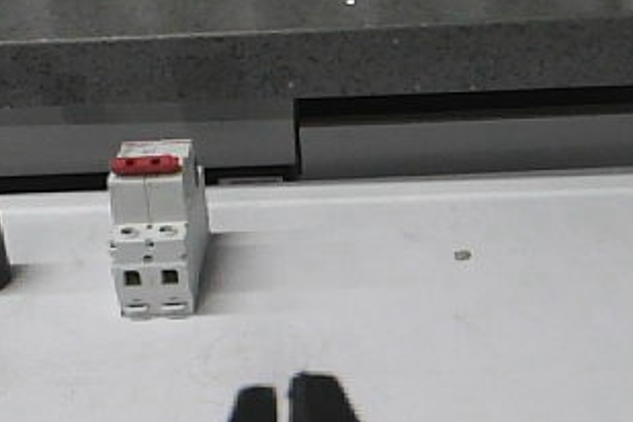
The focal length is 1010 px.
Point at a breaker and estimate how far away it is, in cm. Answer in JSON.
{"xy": [154, 185], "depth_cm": 46.0}
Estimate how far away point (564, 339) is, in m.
0.438
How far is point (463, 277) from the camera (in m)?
0.488
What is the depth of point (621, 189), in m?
0.558
